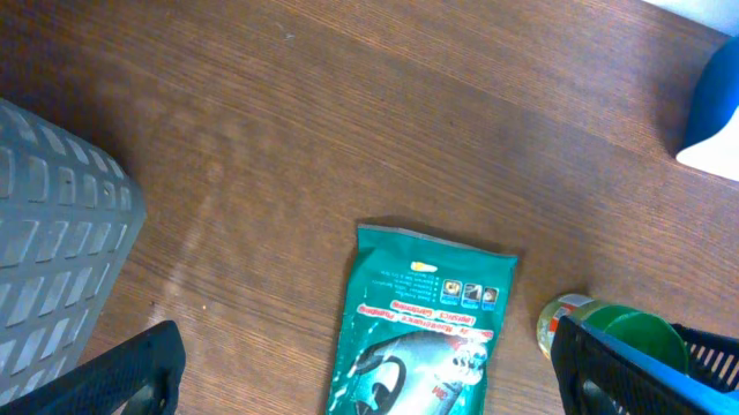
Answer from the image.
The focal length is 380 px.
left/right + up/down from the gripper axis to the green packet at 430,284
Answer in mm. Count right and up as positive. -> [50, -122]
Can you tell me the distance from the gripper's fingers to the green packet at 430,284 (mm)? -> 224
